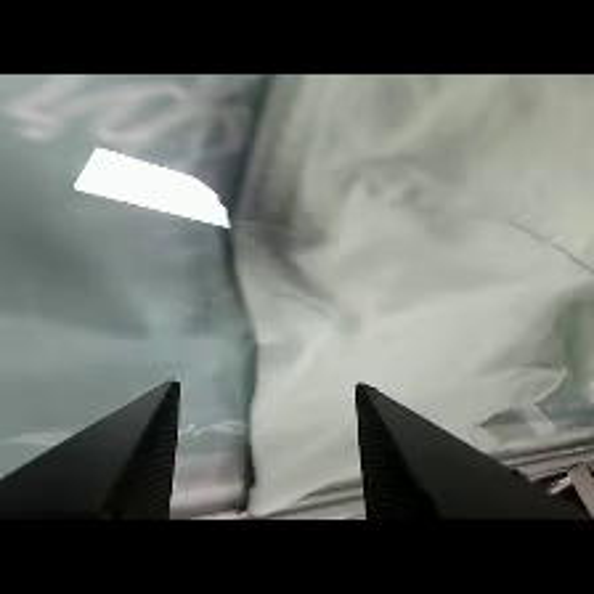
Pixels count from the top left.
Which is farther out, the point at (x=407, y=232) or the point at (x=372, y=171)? the point at (x=407, y=232)
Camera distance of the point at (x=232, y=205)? about 15.8 cm
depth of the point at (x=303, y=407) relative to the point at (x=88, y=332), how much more about 9.6 cm
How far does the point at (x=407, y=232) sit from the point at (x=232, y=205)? about 6.7 cm
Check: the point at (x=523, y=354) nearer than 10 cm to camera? no
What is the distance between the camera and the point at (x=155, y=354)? about 19.4 cm
